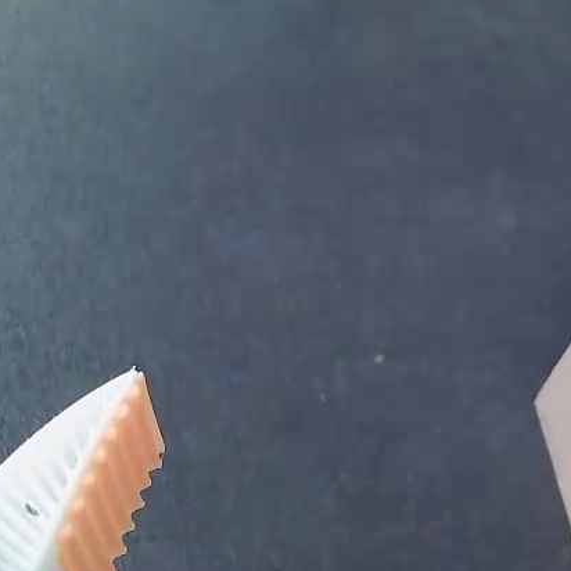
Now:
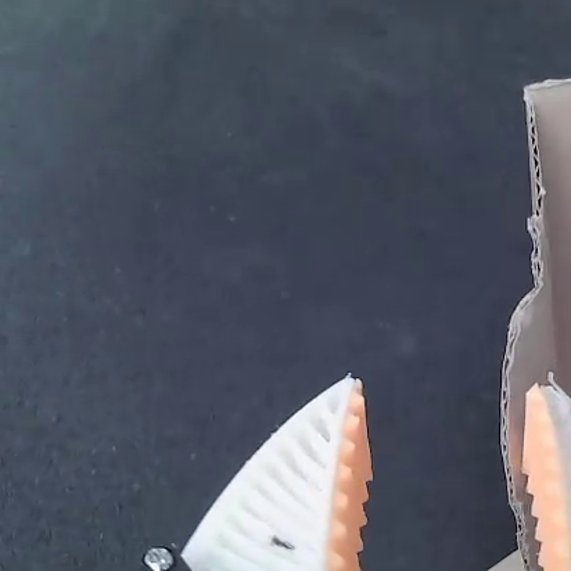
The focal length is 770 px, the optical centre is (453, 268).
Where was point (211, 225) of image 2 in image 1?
[364, 125]
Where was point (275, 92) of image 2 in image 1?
[415, 32]
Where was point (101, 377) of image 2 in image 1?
[270, 228]
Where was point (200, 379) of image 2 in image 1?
[350, 234]
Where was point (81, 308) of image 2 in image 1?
[255, 178]
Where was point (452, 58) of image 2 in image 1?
[557, 18]
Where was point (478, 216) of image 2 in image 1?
out of view
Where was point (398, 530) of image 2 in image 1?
[492, 355]
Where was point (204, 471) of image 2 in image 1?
[348, 300]
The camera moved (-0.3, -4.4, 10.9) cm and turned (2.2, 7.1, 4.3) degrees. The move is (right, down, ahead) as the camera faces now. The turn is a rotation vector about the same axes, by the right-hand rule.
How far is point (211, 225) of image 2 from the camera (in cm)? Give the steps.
In image 1: (364, 125)
Lens distortion: too large to triangulate
Depth ≈ 34.9 cm
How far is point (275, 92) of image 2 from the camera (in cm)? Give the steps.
In image 1: (415, 32)
Lens distortion: too large to triangulate
Depth ≈ 40.7 cm
